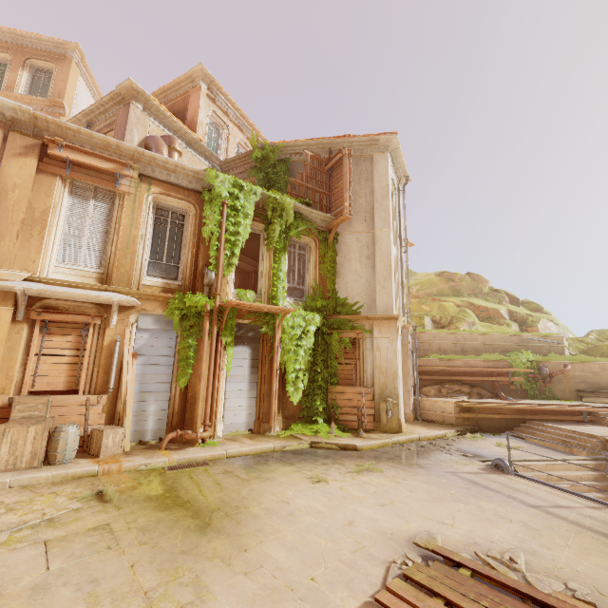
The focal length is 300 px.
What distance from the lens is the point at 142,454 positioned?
8055mm

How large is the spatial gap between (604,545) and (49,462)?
10.7 m

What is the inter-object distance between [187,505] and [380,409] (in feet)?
26.0

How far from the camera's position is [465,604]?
326 cm

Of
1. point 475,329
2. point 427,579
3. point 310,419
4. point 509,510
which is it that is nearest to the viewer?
point 427,579

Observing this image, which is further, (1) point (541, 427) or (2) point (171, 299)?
(1) point (541, 427)

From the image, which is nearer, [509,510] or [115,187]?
[509,510]

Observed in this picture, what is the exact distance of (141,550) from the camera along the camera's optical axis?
4234mm

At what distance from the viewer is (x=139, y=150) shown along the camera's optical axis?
31.3 ft

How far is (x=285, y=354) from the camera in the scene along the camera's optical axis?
454 inches

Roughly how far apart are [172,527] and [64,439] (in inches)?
167

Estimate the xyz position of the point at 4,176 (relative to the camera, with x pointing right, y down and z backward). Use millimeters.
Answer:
(-7864, -3353, -7977)

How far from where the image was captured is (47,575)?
3.70 metres

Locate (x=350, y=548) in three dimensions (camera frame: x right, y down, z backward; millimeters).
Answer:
(668, 3546, -4406)

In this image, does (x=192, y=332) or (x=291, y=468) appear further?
(x=192, y=332)

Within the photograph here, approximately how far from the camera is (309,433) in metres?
10.9

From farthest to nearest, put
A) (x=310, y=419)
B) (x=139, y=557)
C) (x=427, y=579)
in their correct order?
(x=310, y=419) > (x=139, y=557) > (x=427, y=579)

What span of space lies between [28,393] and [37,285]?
285 cm

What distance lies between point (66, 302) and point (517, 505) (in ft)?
38.7

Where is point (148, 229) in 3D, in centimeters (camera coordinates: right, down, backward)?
(-512, -246, -1002)

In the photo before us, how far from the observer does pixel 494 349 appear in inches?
694

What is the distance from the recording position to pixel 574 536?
4902 mm

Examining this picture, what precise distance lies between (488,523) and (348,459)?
13.1ft
